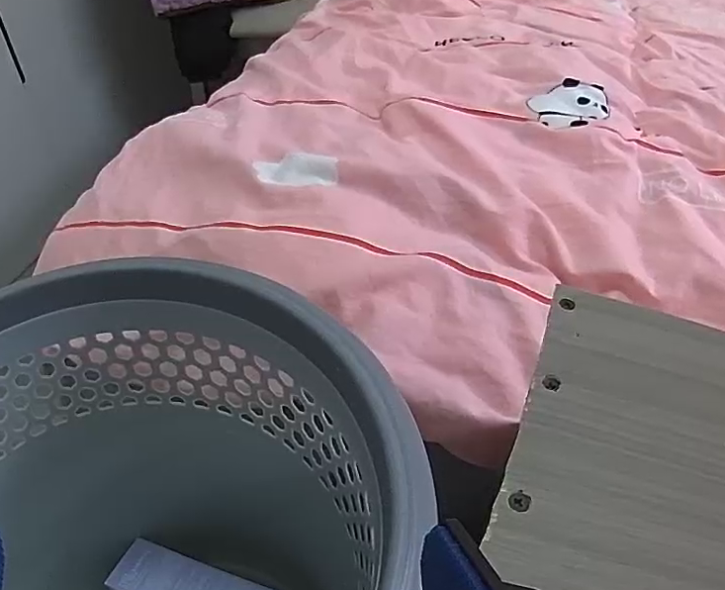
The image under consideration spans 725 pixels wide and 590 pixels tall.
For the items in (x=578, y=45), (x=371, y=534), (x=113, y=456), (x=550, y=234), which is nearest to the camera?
(x=371, y=534)

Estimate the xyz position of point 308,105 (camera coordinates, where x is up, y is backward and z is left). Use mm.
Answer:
(206, -640, 52)

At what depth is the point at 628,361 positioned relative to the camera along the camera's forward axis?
247 millimetres

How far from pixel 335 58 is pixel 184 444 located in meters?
0.574

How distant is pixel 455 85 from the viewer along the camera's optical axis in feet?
2.127

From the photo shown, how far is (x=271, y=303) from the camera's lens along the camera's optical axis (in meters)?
0.244

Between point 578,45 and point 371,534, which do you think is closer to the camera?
point 371,534

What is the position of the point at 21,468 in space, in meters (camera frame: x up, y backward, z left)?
(-0.098, -0.295, 0.191)

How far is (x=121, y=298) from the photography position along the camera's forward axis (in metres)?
0.275

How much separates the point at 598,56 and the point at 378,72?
29.0 centimetres

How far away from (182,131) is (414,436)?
0.508 metres

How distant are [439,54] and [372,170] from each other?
0.344 metres

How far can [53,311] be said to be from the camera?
0.885 ft

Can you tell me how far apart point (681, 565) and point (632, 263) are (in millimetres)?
283

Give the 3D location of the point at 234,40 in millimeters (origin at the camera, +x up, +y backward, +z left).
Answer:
(596, -1305, 266)

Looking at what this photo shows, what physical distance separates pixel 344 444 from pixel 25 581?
0.244 metres

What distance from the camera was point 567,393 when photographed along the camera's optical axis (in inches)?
9.35

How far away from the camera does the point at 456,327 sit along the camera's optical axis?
1.297ft

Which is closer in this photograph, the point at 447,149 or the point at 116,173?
the point at 447,149

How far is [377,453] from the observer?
0.197 meters

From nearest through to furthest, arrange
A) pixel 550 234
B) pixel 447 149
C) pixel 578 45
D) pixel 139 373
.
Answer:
pixel 139 373 → pixel 550 234 → pixel 447 149 → pixel 578 45

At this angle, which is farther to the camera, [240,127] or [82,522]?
[240,127]

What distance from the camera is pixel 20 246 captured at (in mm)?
1269
